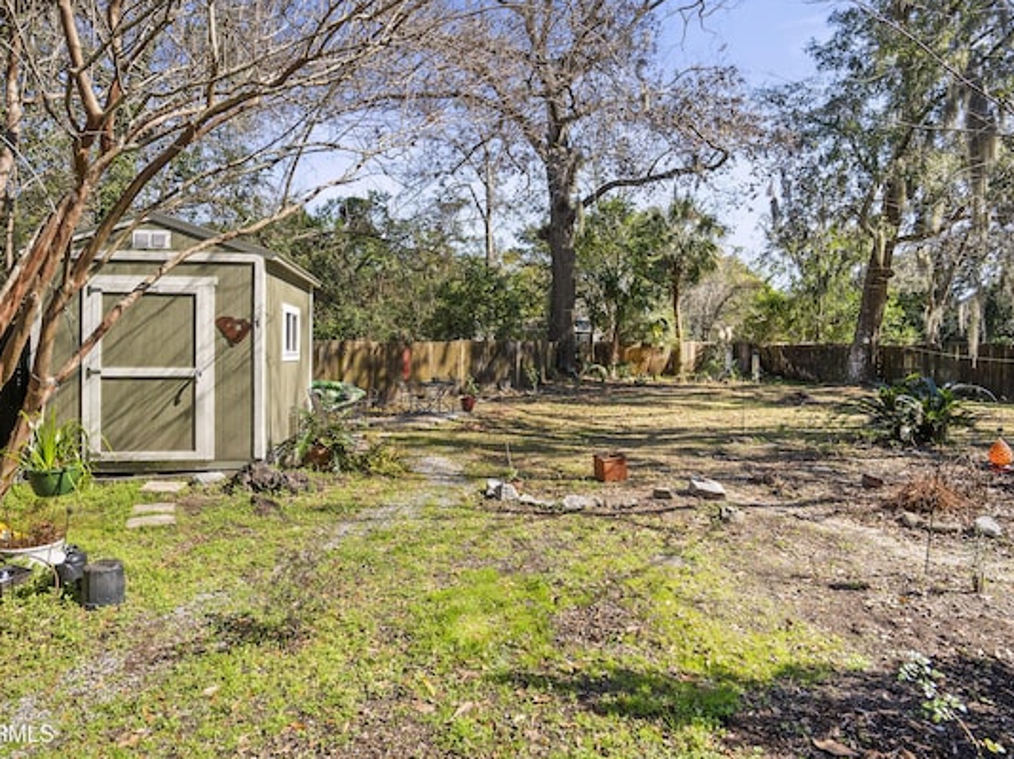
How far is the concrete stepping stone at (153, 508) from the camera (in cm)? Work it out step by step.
Endpoints: (131, 509), (176, 506)
Actual span ≈ 32.2 cm
Span in pixels = √((176 − 131)² + (509 − 506)²) = 45 px
Focal length ≈ 670 px
Depth = focal length × actual span / span in pixels = 670 × 32.2 / 45 = 479.4 cm
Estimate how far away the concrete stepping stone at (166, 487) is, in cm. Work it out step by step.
Endpoints: (141, 486), (187, 487)
Actual span ≈ 37.3 cm
Span in pixels = √((187 − 141)² + (487 − 486)²) = 46 px
Depth = focal length × actual span / span in pixels = 670 × 37.3 / 46 = 543.3 cm
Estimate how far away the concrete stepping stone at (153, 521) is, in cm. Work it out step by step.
Endpoints: (125, 523), (176, 519)
Actual span ≈ 34.3 cm
Span in pixels = √((176 − 125)² + (523 − 519)²) = 51 px
Depth = focal length × actual span / span in pixels = 670 × 34.3 / 51 = 450.6 cm
